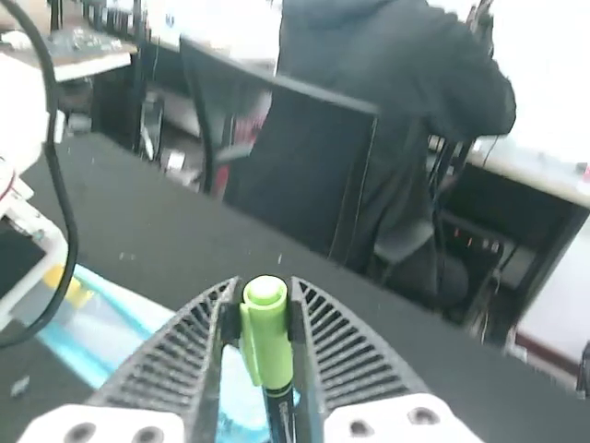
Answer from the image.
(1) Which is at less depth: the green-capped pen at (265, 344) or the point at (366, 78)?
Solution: the green-capped pen at (265, 344)
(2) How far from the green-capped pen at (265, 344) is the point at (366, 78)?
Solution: About 65 centimeters apart.
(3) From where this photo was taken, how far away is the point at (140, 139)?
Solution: It's 206 centimeters away.
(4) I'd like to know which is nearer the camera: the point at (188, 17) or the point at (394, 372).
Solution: The nearer one is the point at (394, 372).
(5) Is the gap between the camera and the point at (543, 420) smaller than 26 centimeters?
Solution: nope
